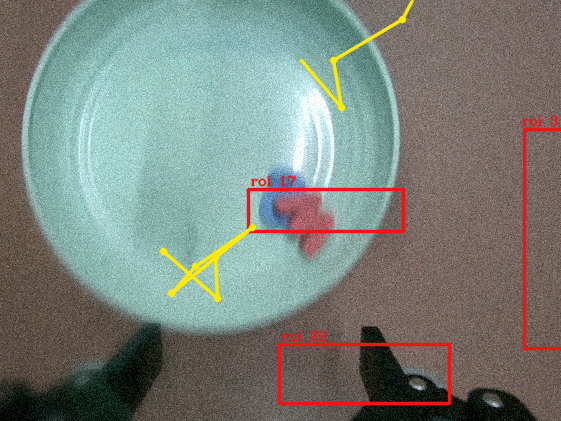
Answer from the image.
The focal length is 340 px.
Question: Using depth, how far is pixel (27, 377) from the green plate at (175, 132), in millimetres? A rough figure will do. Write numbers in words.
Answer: One hundred seventy-three millimetres

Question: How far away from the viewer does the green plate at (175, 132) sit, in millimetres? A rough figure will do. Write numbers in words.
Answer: One hundred ninety-nine millimetres

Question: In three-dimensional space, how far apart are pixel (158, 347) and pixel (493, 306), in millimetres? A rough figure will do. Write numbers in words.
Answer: One hundred eighty-five millimetres

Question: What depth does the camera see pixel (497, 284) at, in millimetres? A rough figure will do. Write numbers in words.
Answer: One hundred ninety-eight millimetres

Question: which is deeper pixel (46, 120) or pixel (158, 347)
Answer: Pixel (46, 120)

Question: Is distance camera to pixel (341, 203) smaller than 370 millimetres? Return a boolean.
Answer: True

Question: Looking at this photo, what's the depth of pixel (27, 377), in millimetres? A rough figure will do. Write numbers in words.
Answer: Two hundred four millimetres

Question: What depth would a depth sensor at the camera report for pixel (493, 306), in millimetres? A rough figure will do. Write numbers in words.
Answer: One hundred ninety-eight millimetres

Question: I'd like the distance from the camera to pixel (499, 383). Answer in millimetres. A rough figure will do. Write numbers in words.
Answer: One hundred ninety-seven millimetres

